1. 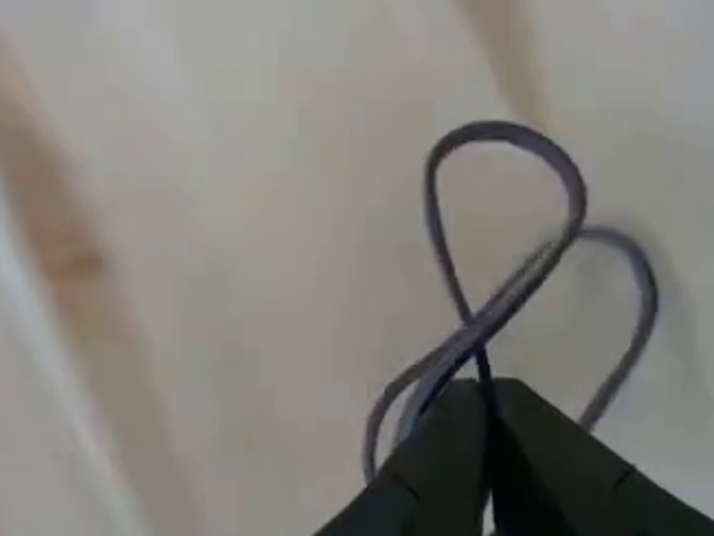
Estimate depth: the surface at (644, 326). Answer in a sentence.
The surface at (644, 326) sits about 13.5 cm away.
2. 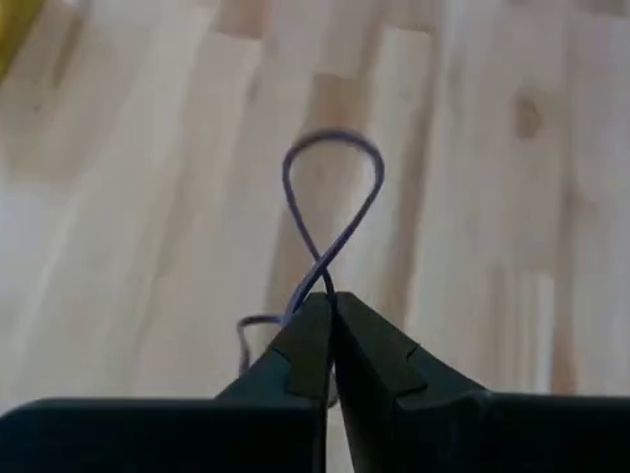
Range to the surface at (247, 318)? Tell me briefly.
Somewhere near 25.7 cm.
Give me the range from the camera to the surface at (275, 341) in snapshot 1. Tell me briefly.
14.3 cm or so.
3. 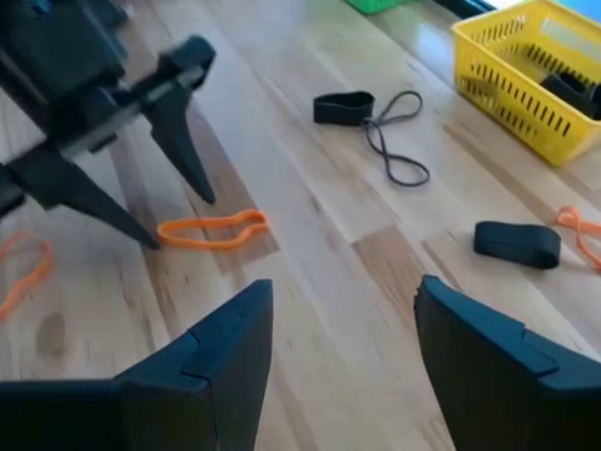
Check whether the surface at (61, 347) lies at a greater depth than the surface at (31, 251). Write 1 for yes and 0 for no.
0
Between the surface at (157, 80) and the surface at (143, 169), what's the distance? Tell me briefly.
~9.0 cm
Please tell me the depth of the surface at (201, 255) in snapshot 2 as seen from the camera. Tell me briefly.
Roughly 26.6 cm.
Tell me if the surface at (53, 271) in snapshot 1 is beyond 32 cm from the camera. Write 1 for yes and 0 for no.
0
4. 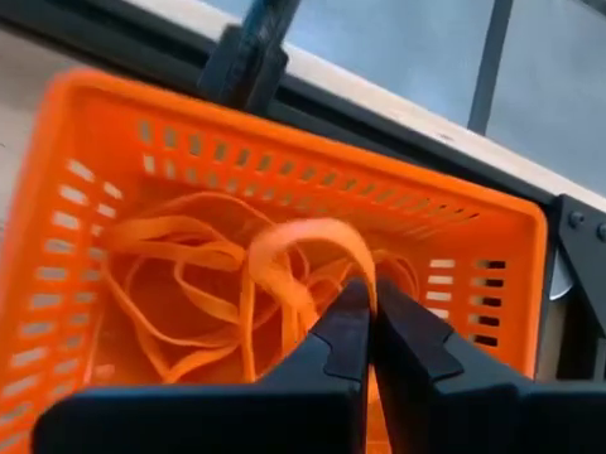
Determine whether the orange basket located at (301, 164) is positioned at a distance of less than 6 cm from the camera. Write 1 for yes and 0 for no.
0
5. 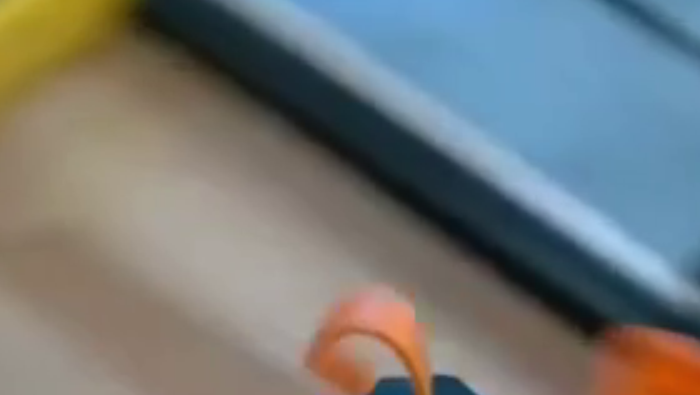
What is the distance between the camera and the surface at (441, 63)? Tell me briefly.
Approximately 129.6 cm.
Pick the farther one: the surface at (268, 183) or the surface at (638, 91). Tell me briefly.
the surface at (638, 91)
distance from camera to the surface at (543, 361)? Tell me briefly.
About 24.6 cm.
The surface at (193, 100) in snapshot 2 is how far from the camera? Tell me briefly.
Depth: 29.6 cm.
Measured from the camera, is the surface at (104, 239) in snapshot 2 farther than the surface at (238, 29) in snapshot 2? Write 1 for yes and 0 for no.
0
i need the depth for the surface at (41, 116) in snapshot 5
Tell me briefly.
Estimated at 25.3 cm.
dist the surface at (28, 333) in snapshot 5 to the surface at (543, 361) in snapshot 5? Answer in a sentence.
I'd say 15.0 cm.
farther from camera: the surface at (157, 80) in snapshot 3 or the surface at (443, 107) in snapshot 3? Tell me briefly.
Farther: the surface at (443, 107) in snapshot 3
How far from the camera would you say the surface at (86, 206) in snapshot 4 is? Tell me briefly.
Roughly 12.2 cm.
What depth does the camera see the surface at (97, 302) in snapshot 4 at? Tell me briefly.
Estimated at 14.2 cm.
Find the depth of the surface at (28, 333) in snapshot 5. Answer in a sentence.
Its depth is about 21.7 cm.
